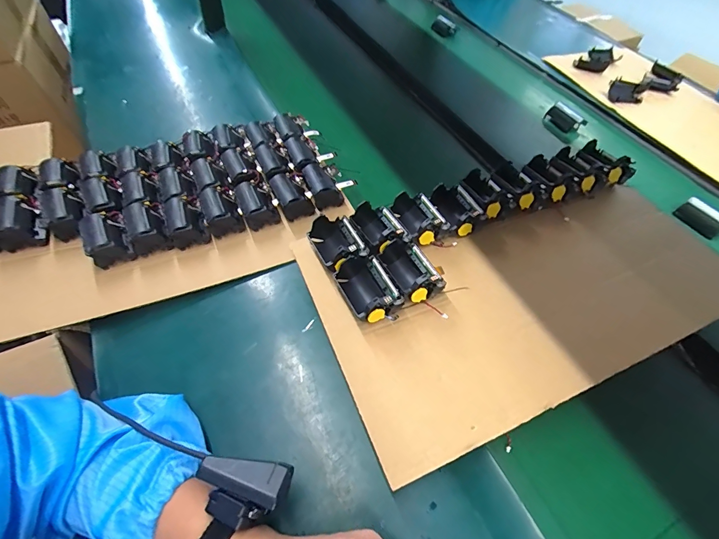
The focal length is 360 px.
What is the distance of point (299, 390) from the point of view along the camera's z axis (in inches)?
15.84

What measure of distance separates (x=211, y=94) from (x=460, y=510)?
815mm

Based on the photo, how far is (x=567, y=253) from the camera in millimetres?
466

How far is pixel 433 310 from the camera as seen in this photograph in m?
0.403

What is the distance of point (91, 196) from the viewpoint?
498mm

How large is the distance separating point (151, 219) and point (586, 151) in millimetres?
643

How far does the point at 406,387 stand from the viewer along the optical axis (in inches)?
14.07

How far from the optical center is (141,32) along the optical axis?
827 mm

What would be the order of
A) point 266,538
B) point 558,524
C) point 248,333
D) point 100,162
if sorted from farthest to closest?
point 100,162, point 248,333, point 558,524, point 266,538

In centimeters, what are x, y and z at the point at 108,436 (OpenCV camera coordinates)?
(-21.8, 14.5, 30.9)

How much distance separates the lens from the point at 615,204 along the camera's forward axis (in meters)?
0.522

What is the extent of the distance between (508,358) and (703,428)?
0.799ft

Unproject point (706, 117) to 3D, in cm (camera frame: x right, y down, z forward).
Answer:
(71.6, -31.4, 73.4)

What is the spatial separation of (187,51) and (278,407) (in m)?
0.859

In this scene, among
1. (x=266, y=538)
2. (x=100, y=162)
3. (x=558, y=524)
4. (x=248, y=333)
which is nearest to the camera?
(x=266, y=538)

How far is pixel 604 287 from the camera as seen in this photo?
0.437 meters

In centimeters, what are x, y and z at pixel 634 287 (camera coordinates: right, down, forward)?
(33.6, 2.3, 43.4)

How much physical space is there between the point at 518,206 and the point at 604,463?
317 millimetres

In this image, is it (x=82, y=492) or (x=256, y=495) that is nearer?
(x=256, y=495)

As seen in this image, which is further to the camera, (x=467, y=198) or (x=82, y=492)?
(x=467, y=198)

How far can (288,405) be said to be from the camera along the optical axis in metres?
0.395

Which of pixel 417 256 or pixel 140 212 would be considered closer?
pixel 417 256

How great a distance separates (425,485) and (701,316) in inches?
14.55
